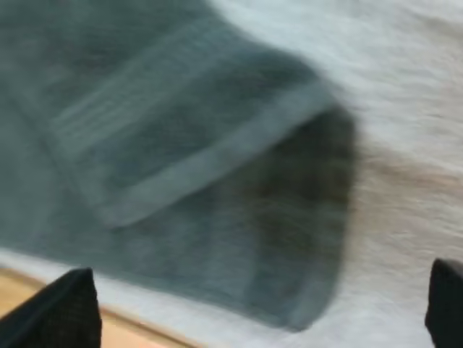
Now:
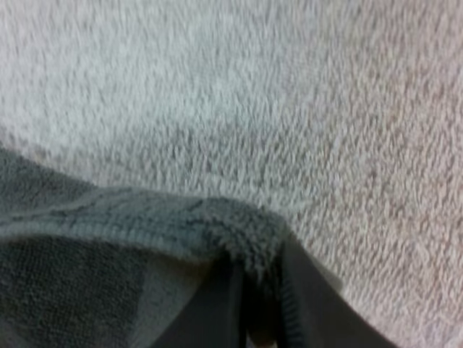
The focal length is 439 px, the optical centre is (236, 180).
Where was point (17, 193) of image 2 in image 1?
out of view
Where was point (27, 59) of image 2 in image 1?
out of view
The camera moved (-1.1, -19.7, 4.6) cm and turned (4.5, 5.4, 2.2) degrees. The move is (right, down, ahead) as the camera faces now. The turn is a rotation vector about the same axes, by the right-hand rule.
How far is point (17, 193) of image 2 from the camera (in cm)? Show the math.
Same point in image 1: out of view, so can't triangulate
Depth by eye ≈ 18.5 cm
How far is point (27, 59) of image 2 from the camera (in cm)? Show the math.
Same point in image 1: out of view, so can't triangulate
Depth by eye ≈ 17.6 cm
